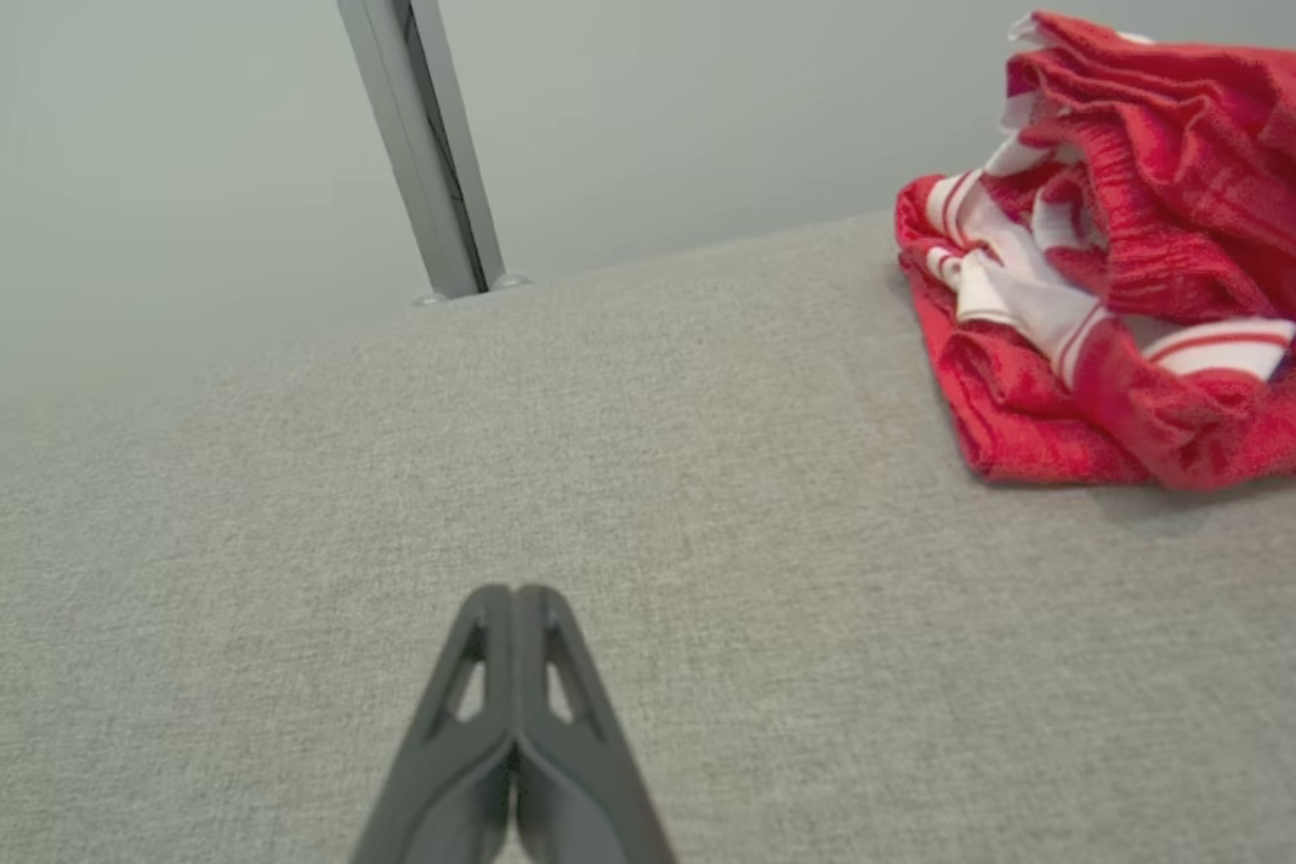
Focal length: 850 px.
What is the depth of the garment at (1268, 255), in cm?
19.4
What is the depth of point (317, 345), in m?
0.42
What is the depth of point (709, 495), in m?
0.25
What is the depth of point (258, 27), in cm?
59.2
